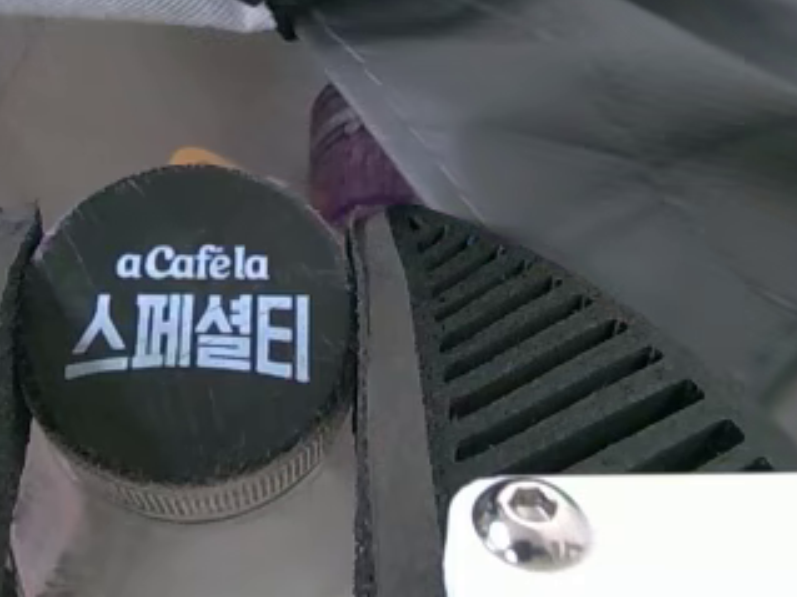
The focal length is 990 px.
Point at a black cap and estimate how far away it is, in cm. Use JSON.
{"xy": [191, 300], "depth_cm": 10.5}
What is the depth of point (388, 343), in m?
0.09
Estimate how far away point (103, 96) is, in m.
0.37
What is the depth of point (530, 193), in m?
0.12
